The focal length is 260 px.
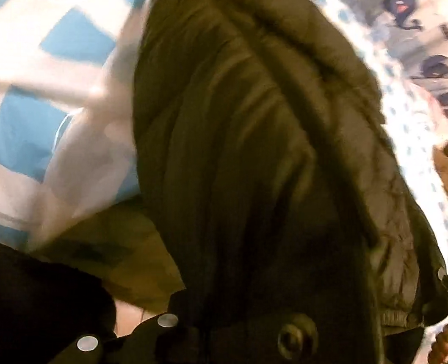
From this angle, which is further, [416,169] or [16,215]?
[416,169]

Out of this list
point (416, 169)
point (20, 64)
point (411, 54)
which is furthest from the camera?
point (411, 54)

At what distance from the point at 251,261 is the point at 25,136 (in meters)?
0.162

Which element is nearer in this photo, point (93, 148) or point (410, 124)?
point (93, 148)

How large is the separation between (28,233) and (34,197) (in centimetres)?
3.0

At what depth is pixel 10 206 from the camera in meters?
0.133

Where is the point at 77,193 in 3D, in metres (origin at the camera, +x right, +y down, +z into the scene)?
(-0.100, 0.006, 0.159)

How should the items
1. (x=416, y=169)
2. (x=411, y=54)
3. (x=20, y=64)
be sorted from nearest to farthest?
1. (x=20, y=64)
2. (x=416, y=169)
3. (x=411, y=54)

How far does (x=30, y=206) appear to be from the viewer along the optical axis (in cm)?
14.3

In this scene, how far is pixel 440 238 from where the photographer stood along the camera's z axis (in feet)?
2.489

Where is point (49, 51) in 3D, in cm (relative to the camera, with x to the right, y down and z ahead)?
(-12.4, -9.8, 14.0)

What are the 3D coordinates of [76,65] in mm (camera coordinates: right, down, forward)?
(-105, -86, 154)

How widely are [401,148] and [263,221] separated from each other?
859 millimetres

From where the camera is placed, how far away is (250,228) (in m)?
0.079

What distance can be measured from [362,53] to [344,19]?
140 mm

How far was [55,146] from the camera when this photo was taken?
0.148 meters

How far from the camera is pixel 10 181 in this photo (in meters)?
0.132

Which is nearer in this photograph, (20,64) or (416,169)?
(20,64)

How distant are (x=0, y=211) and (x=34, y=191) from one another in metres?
0.031

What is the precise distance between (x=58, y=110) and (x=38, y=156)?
34mm

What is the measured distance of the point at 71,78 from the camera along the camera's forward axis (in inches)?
5.93

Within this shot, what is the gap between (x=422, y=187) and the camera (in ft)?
2.667

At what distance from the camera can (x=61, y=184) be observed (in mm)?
153
